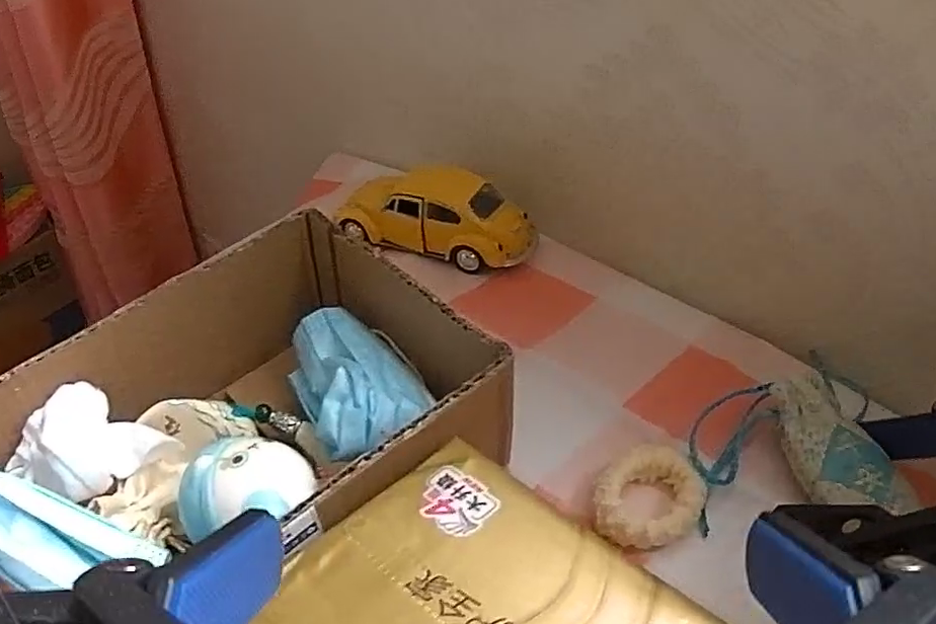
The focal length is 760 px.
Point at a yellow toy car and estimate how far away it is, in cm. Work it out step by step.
Pixel: (453, 215)
Edges: (427, 254), (454, 167)
Apparent span = √((454 - 427)² + (254 - 167)²) = 91 px
Physical span ≈ 5.1 cm
Distance = focal length · physical span / apparent span = 760 · 5.1 / 91 = 42.6 cm
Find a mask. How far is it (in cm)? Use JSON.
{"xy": [358, 388], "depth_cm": 27.7}
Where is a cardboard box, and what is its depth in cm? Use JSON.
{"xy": [217, 324], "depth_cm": 32.1}
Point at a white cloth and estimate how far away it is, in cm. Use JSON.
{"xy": [70, 448], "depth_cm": 24.2}
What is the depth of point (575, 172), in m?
0.403
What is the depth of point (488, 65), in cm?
40.4
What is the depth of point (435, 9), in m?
0.408
